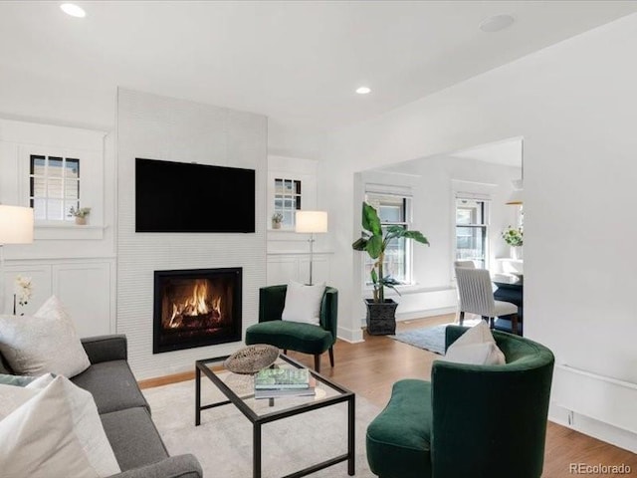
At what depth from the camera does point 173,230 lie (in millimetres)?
3957

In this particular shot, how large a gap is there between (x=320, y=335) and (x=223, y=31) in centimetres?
265

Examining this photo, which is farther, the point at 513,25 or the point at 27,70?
the point at 27,70

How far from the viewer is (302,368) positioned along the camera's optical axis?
256 centimetres

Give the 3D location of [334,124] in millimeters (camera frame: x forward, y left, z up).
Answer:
(4941, -216, 1500)

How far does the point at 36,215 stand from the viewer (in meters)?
3.55

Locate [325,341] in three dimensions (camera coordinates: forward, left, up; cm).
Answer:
(361, -7, -98)

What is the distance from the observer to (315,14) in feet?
8.00

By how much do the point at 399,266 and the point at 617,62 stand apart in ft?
13.7

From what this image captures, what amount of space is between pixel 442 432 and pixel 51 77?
426 centimetres

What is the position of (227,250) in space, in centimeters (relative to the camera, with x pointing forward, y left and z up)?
(427, 104, -13)

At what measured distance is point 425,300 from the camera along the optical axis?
6.37m

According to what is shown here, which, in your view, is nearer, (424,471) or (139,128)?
(424,471)

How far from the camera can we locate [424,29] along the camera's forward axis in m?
2.61

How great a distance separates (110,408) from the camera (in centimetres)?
195

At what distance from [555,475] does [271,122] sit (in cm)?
438

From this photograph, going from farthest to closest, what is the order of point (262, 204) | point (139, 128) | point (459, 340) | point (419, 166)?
point (419, 166)
point (262, 204)
point (139, 128)
point (459, 340)

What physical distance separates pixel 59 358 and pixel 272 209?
3.18 metres

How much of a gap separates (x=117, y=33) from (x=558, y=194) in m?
3.43

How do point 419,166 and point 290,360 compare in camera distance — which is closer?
point 290,360

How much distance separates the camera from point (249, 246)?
4418mm

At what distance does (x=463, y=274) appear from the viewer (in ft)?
16.1

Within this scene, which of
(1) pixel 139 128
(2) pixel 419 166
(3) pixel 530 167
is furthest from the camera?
(2) pixel 419 166
